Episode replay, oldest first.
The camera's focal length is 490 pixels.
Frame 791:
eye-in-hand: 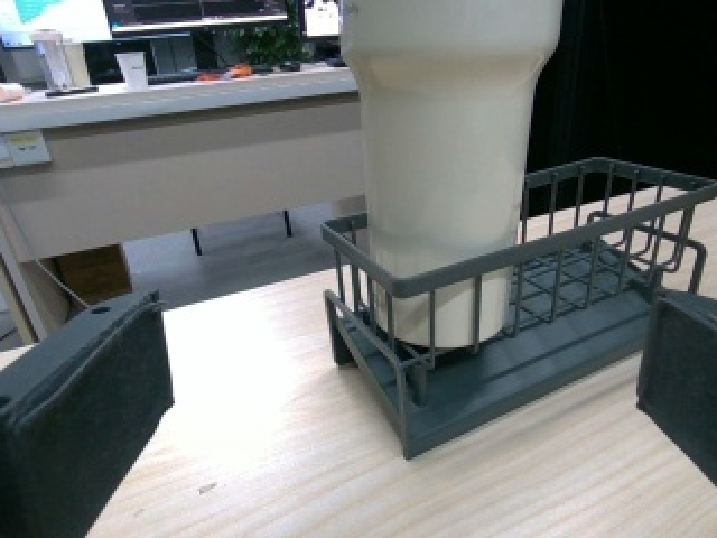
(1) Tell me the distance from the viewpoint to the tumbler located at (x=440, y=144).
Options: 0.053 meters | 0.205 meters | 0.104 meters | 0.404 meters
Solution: 0.205 meters
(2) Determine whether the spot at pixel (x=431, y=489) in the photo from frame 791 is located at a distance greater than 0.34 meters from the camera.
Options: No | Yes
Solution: No
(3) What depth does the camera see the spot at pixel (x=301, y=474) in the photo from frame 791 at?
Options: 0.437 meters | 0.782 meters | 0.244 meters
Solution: 0.244 meters
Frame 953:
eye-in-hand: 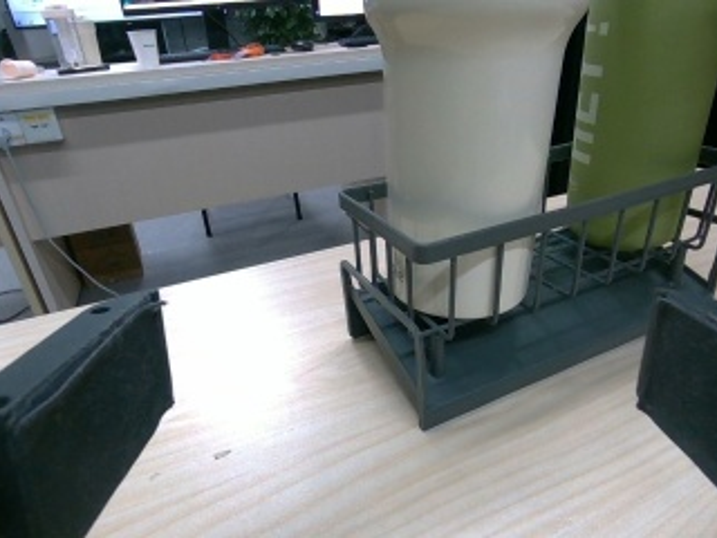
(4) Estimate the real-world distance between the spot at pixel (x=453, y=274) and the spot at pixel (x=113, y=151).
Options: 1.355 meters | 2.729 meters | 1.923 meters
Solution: 1.355 meters
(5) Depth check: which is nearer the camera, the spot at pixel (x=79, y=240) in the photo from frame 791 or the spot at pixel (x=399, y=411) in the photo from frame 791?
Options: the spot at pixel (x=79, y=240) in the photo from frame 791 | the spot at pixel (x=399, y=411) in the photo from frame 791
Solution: the spot at pixel (x=399, y=411) in the photo from frame 791
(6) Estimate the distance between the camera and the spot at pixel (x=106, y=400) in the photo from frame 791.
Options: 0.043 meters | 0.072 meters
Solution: 0.072 meters
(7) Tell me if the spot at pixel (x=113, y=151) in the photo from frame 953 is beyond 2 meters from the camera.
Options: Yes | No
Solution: No
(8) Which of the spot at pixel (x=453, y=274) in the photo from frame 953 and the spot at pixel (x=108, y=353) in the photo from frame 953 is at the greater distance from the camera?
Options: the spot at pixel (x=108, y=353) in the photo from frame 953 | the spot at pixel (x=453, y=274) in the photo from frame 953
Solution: the spot at pixel (x=453, y=274) in the photo from frame 953
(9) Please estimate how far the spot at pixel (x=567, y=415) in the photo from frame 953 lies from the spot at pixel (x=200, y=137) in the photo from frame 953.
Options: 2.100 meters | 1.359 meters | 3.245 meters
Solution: 1.359 meters
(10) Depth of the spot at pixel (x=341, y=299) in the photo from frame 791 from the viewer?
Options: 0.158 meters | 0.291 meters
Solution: 0.291 meters
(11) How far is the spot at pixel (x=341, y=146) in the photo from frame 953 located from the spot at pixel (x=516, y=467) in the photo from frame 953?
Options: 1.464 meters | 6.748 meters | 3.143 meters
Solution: 1.464 meters
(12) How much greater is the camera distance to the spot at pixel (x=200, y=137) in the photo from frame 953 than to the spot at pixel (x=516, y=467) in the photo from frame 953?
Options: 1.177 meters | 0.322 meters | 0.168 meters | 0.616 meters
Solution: 1.177 meters
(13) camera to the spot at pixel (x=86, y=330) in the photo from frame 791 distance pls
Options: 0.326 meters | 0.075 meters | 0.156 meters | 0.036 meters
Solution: 0.075 meters
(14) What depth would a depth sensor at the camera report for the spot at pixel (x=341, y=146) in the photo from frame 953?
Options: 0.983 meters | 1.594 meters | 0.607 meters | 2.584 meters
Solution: 1.594 meters
